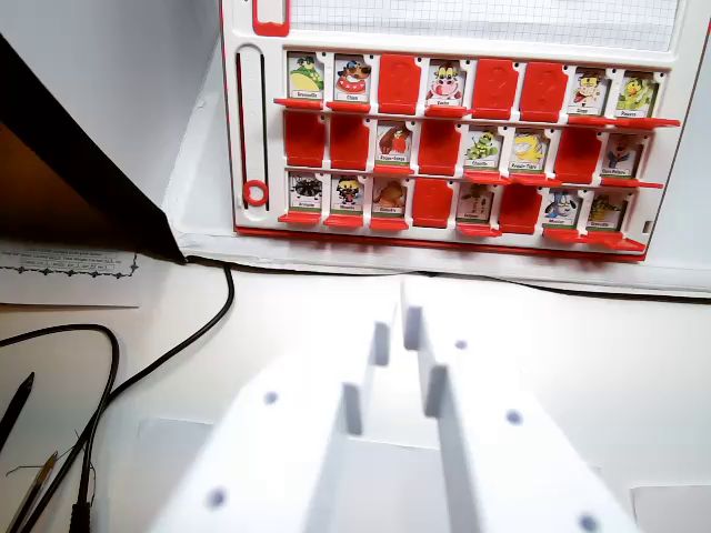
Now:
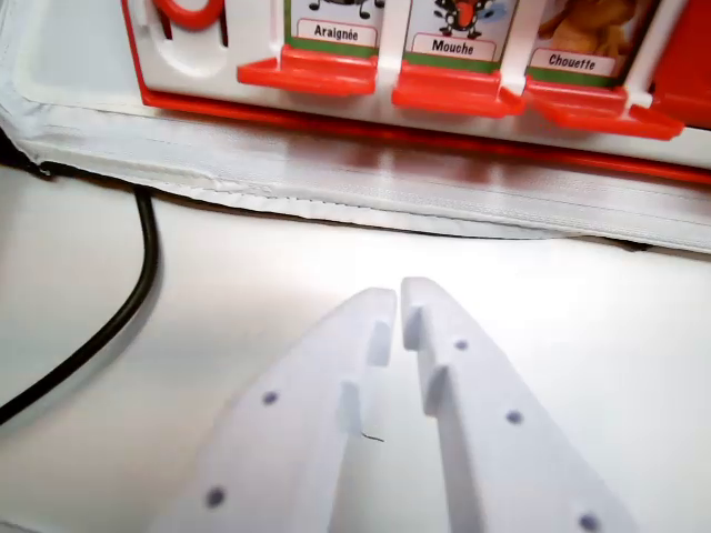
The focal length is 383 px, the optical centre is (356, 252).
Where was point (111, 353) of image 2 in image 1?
[212, 333]
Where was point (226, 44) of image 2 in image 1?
[268, 210]
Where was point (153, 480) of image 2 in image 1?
[231, 386]
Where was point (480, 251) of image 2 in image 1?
[369, 280]
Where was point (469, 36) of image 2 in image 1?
[352, 203]
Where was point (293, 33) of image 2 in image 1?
[291, 205]
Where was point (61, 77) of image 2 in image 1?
[195, 223]
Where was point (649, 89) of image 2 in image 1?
[411, 216]
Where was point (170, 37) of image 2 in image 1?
[247, 208]
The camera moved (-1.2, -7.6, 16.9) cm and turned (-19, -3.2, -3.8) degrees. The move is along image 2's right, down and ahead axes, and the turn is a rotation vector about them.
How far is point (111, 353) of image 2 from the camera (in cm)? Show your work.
In image 1: (212, 333)
Lens distortion: small
Without the rotation = (212, 333) rotated by (19, 3.2, 3.8) degrees = (237, 196)
Shift in y = 196 - 353 = -157 px
Pixels from centre = 196 - 252 = -56 px
Depth = (focal length * move down - pixels from centre * move ahead) / shift = (383 * (-7.6) - (-56) * 16.9) / (-157) = (-2910.8 - (-946.4)) / (-157) = -1964.4 / (-157) = 12.5 cm
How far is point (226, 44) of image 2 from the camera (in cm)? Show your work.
In image 1: (268, 210)
Lens distortion: small
Without the rotation = (268, 210) rotated by (19, 3.2, 3.8) degrees = (290, 67)
Shift in x = 290 - 226 = 64 px
Pixels from centre = 290 - 356 = -66 px
Depth = (focal length * move right - pixels from centre * move ahead) / shift = (383 * (-1.2) - (-66) * 16.9) / 64 = (-459.6 - (-1115.4)) / 64 = 655.8 / 64 = 10.2 cm
